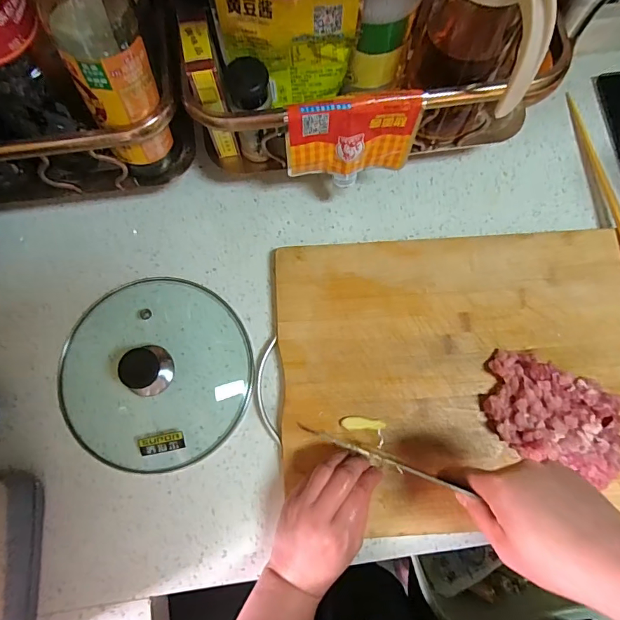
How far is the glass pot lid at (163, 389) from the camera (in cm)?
44.1
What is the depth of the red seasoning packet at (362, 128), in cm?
40.6
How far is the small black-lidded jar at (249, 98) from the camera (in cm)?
40.7
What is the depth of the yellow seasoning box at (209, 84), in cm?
40.1
